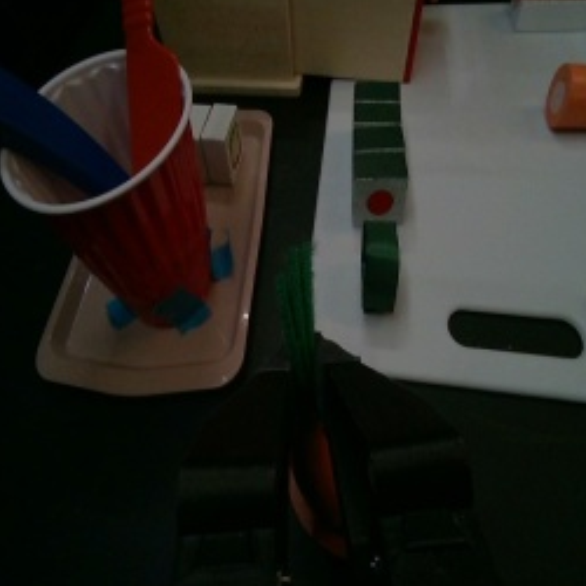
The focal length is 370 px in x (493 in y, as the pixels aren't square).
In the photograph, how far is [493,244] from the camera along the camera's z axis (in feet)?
0.87

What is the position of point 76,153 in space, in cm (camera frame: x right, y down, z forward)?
(-11.8, -5.7, 20.0)

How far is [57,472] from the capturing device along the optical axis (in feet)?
0.76

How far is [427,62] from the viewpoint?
0.36m

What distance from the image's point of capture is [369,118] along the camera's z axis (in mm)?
277

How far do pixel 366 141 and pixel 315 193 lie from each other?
5.7 cm

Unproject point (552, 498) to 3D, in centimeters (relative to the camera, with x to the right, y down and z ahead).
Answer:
(14.1, 8.4, 19.6)

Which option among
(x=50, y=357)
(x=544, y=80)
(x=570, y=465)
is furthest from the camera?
(x=544, y=80)

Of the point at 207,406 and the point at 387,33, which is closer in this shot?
the point at 207,406

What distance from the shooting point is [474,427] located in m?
0.22

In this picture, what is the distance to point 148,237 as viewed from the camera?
7.66 inches

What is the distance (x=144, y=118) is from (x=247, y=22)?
0.573ft

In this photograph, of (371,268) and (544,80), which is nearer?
(371,268)

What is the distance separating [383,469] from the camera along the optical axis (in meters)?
0.07

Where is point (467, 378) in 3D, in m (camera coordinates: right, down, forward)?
(0.109, 0.040, 0.227)

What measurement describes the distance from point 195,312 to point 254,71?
0.681 feet

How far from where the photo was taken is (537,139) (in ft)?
1.00

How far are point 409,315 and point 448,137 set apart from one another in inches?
5.63

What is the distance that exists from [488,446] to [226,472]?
0.19 meters

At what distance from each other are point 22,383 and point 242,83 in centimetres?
27.7

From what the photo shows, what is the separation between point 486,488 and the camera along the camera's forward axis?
0.20 meters

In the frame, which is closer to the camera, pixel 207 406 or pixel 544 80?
pixel 207 406

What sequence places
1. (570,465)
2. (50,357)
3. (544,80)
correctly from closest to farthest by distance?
1. (570,465)
2. (50,357)
3. (544,80)
